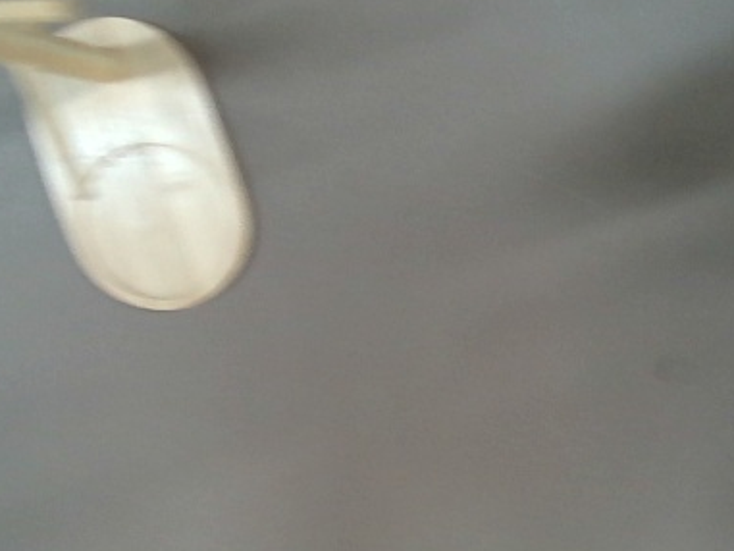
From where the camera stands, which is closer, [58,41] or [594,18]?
[58,41]

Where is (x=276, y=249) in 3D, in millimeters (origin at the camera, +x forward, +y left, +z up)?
(600, 72, 19)

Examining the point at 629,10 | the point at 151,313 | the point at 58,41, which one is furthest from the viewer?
the point at 151,313

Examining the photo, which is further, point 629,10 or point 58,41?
point 629,10

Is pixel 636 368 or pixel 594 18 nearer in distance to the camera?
pixel 594 18

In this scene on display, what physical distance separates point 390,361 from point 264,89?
234 millimetres

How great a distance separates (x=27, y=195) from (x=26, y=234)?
3.1 centimetres

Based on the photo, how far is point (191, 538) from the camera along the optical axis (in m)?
0.646

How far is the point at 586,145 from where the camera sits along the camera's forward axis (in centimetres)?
58.3

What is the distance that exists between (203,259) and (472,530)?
33.0cm

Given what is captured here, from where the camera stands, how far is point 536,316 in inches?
23.92

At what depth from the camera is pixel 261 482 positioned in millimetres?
636

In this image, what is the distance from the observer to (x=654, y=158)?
0.585 meters

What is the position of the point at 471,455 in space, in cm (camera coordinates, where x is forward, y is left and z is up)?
(63.0, -9.0, -15.5)

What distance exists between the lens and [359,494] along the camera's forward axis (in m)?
0.637

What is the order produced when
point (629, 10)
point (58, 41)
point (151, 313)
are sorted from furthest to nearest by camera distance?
point (151, 313) > point (629, 10) > point (58, 41)

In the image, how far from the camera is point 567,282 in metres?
0.602

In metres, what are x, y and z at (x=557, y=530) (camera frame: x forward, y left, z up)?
(0.642, -0.170, -0.227)

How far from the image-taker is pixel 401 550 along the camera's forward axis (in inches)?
25.46

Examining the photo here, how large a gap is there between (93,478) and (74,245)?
20.4 cm

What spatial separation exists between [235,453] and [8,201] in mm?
271

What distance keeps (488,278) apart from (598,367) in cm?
12.1

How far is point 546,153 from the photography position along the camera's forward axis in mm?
585
